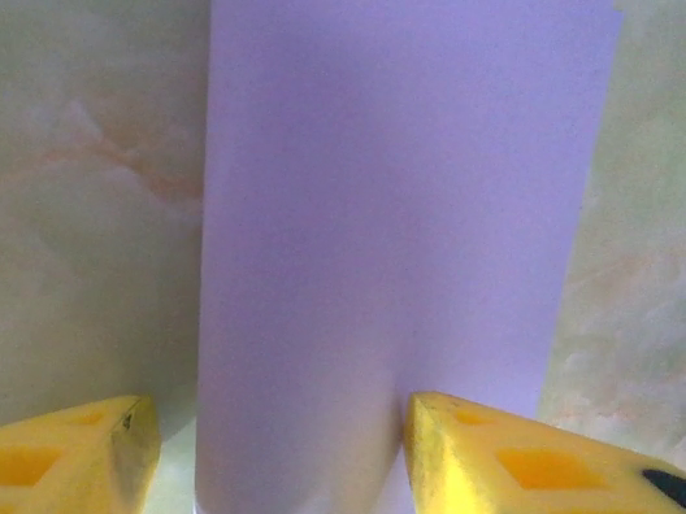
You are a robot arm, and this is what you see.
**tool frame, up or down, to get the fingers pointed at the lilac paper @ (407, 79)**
up

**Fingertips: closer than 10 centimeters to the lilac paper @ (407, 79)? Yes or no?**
yes

